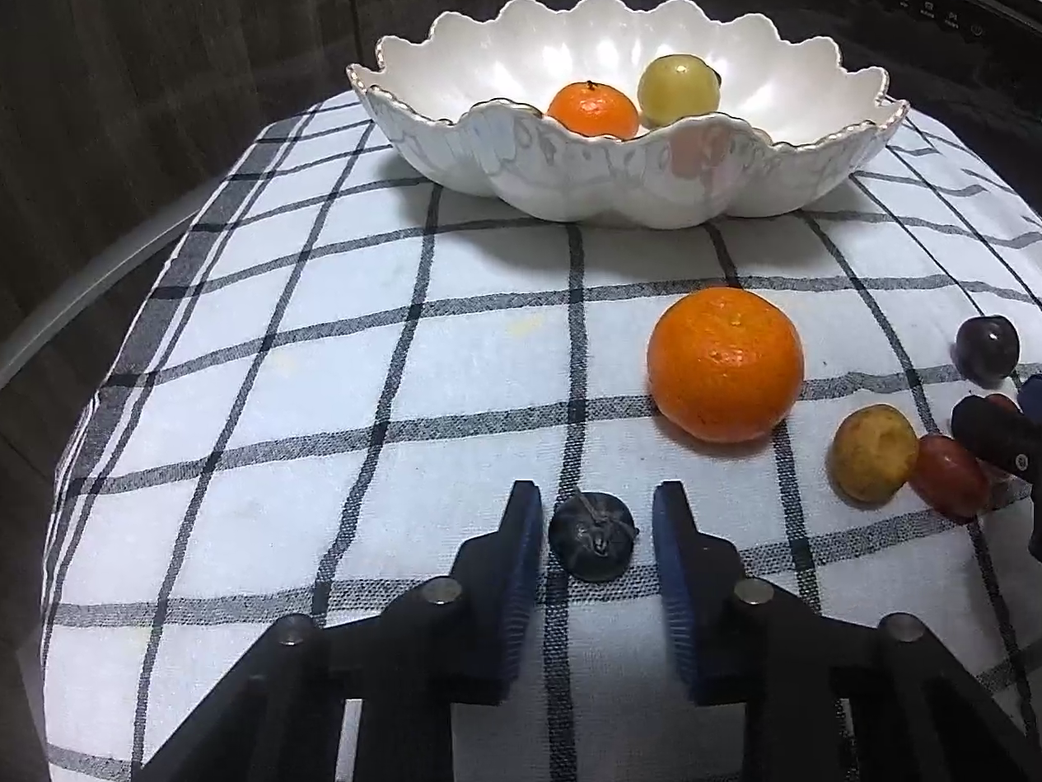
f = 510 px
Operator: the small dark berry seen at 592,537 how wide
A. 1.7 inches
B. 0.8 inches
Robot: B
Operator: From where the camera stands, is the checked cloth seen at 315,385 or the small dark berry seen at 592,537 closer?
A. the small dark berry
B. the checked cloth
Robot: A
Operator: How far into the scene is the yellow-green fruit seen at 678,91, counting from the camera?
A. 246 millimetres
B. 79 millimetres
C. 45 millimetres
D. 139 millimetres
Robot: A
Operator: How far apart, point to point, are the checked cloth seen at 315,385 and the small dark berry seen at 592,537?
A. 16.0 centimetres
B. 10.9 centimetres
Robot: B
